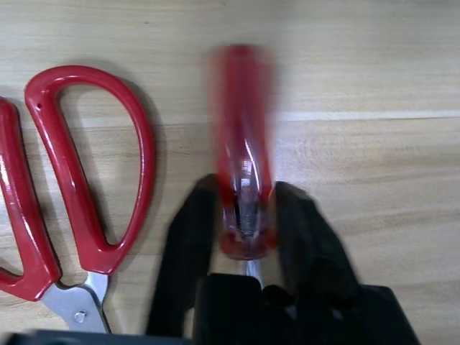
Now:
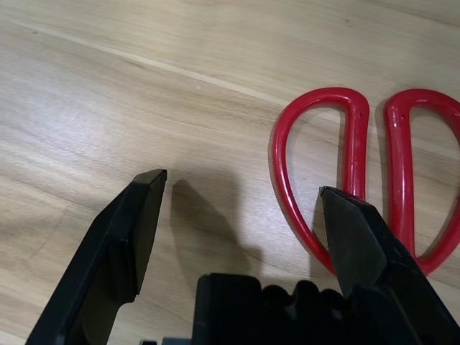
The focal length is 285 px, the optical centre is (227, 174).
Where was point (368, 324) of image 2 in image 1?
on the gripper
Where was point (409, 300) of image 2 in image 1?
on the gripper
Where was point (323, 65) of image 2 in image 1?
out of view
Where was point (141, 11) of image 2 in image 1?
out of view
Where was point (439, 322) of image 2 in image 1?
on the gripper
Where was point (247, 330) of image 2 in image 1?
on the gripper
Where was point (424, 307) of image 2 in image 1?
on the gripper
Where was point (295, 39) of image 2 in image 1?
out of view
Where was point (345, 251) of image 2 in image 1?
on the gripper
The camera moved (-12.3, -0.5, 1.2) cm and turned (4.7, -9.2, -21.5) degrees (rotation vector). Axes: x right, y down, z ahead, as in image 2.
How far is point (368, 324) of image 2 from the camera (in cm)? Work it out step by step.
Match in image 1: it moves with the camera, so can't triangulate
Estimated depth ≈ 5.9 cm
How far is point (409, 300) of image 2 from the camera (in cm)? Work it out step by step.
Match in image 1: it moves with the camera, so can't triangulate
Estimated depth ≈ 7.0 cm
